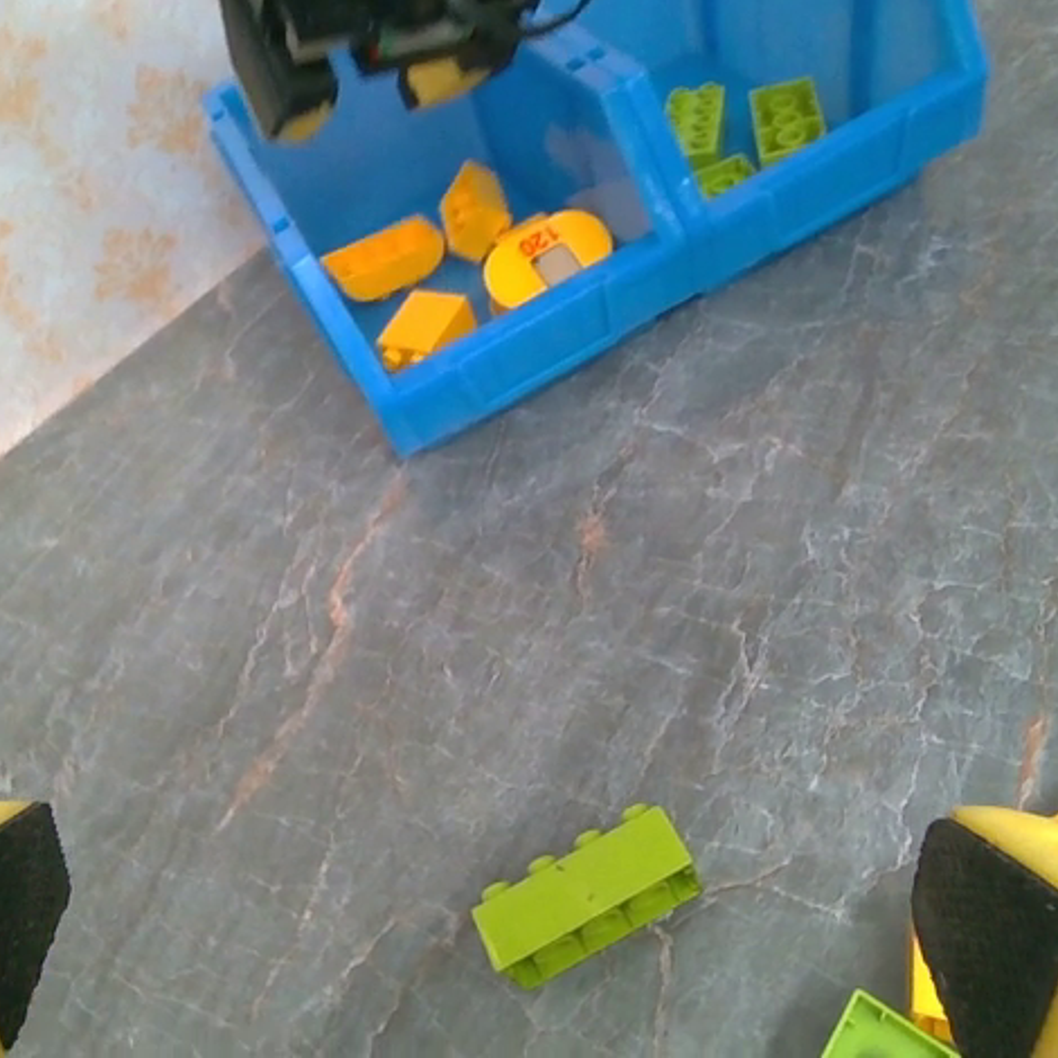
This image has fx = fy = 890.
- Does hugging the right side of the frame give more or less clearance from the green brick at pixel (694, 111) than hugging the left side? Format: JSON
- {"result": "less"}
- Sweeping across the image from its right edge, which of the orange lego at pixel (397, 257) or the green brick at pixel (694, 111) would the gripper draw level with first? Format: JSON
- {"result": "the green brick"}
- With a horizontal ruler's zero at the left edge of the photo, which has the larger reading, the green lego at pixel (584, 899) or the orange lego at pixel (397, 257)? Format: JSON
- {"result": "the green lego"}
